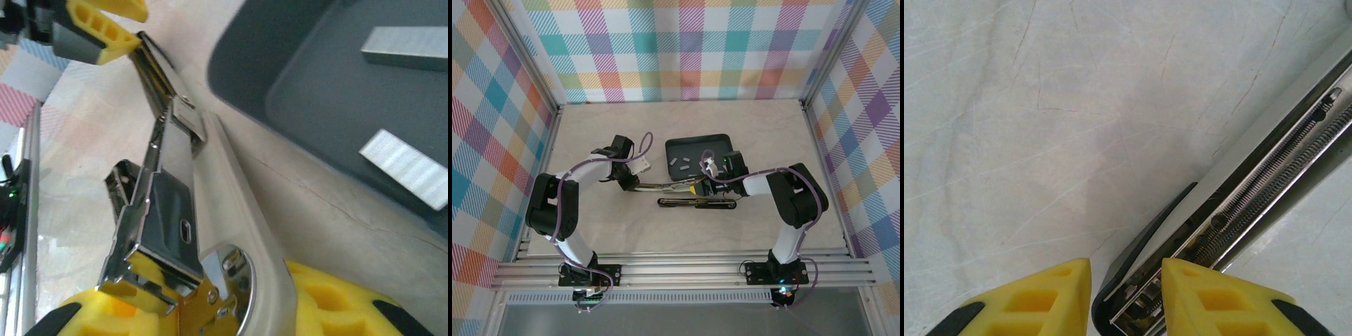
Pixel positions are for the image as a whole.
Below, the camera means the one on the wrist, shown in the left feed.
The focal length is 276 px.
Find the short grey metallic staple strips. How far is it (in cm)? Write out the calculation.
Location: (406, 171)
Edges: (399, 183), (422, 152)
Size in the image = √((422 − 399)² + (183 − 152)²) = 39 px
Actual size ≈ 1.2 cm
Distance from the camera = focal length × actual size / size in the image = 276 × 1.2 / 39 = 8.5 cm
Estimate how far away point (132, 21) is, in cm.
36.3
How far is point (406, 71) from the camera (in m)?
0.11
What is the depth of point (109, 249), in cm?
21.3
